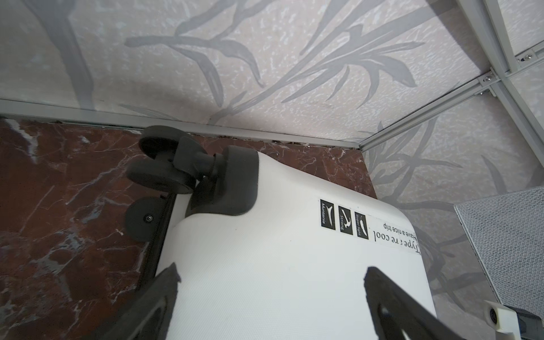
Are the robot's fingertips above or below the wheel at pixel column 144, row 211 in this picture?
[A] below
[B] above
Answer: A
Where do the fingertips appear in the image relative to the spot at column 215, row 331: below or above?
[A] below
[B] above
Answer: B
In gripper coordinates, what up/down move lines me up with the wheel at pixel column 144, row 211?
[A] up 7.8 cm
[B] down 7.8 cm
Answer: B
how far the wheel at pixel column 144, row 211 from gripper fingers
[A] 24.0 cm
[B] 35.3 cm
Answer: A
